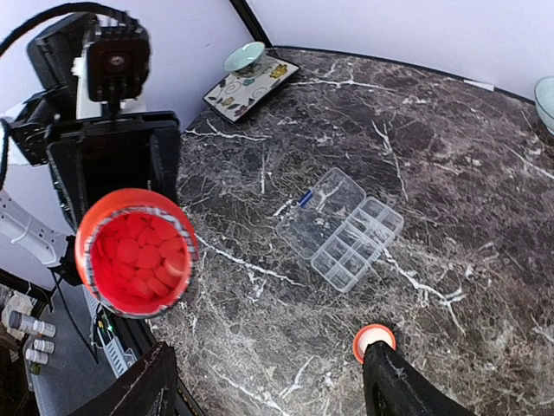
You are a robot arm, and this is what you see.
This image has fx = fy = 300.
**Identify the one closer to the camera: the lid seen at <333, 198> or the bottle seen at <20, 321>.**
The lid

